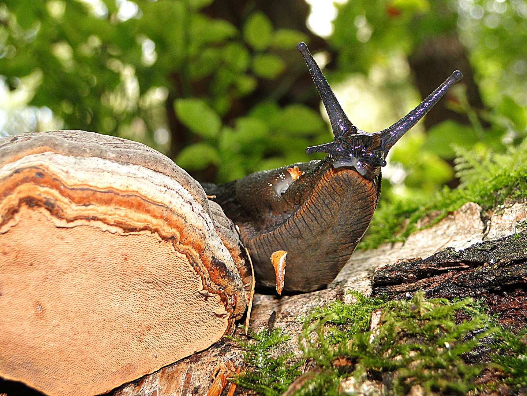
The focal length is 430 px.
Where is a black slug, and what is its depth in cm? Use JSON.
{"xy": [316, 197], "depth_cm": 7.6}
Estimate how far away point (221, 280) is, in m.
0.067
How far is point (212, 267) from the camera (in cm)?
6.5
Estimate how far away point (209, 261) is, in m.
0.064
